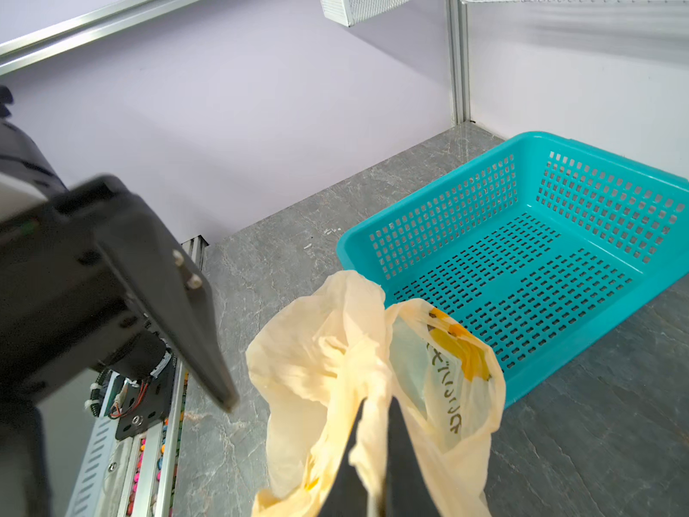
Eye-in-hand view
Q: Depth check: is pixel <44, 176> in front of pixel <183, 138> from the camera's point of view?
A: Yes
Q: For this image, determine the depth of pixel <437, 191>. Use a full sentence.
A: The depth at pixel <437, 191> is 40.0 cm.
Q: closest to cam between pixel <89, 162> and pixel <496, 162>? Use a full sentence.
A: Of pixel <89, 162> and pixel <496, 162>, the shallower in depth is pixel <496, 162>.
